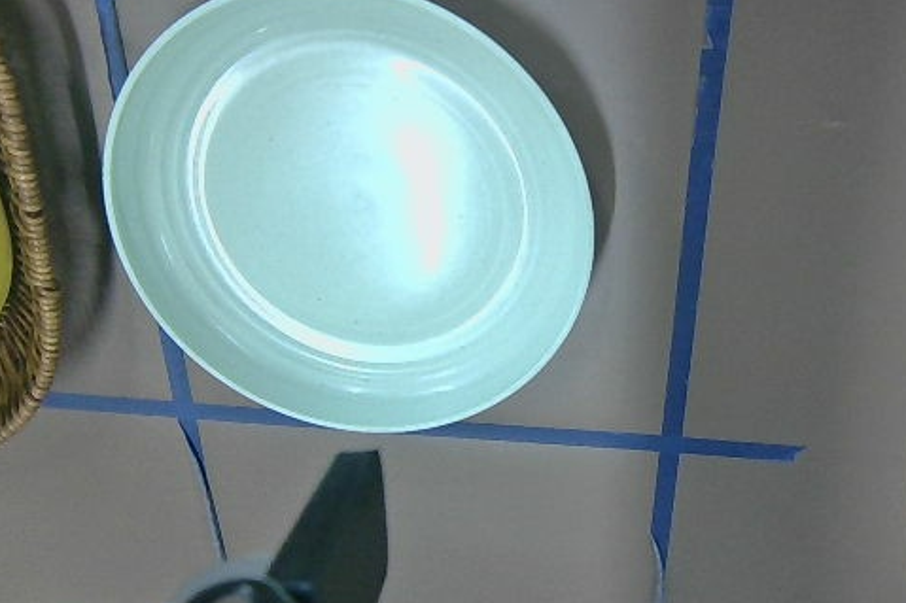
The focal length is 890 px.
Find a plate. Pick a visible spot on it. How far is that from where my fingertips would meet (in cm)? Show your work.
Where the fingertips would meet: pixel (647, 468), depth ≈ 15.9 cm
Plate: pixel (348, 197), depth ≈ 36.6 cm
Forward = object depth - fingertip depth = 36.6 - 15.9 = 20.7 cm
Right of the fingertips ≈ -10.9 cm
Down from the fingertips ≈ -6.2 cm
Total distance = √(forward² + right² + down²) = √(20.7² + (-10.9)² + (-6.2)²) = 24.2 cm
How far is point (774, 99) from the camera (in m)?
0.343
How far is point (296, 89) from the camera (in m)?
0.347
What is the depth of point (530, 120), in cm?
33.5
